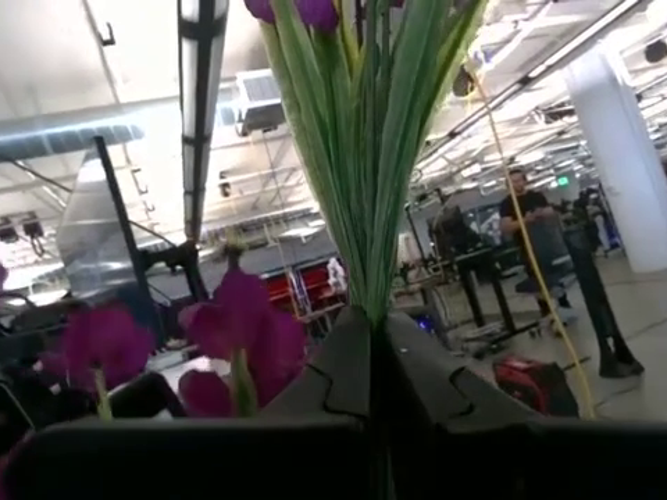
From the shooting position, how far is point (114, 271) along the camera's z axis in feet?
3.007

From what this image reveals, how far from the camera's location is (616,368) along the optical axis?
2.906 meters

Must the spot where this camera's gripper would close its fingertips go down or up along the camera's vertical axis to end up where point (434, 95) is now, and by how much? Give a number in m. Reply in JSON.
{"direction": "up", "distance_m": 0.054}

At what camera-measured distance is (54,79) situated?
3038mm

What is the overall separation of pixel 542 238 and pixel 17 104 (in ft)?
13.584

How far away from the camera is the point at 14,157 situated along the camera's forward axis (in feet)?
10.424

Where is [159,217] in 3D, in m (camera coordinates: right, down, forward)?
(-1.770, -0.329, 4.522)

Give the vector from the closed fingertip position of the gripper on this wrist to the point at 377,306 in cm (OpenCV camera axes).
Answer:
(0.0, -0.6, -0.7)

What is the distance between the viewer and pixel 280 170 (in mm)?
4918

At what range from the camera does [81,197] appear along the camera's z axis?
1.019 metres

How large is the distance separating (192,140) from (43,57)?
1.089m

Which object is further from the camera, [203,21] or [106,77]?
[106,77]

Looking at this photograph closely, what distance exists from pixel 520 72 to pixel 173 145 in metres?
3.387

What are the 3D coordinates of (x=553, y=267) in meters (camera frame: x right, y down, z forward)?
(1.795, 0.143, 3.653)

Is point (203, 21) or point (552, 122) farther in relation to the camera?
point (552, 122)

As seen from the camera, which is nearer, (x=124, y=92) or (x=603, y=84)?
(x=124, y=92)

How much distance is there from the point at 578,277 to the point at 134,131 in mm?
3343

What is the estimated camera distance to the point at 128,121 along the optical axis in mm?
3285

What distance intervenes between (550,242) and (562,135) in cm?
181.1

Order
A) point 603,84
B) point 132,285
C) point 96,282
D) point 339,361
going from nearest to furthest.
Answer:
1. point 339,361
2. point 132,285
3. point 96,282
4. point 603,84

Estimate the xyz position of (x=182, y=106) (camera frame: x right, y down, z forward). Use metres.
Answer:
(-0.855, -0.814, 2.529)

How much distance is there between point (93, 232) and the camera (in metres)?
0.991

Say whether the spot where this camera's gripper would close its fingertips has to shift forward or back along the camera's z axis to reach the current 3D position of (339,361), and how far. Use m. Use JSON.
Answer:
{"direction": "back", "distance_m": 0.035}

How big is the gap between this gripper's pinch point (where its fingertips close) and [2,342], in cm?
32.6

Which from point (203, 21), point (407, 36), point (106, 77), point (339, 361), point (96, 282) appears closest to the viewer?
point (339, 361)

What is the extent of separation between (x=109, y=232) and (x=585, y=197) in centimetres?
510.0

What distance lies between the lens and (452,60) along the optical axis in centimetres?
10.2
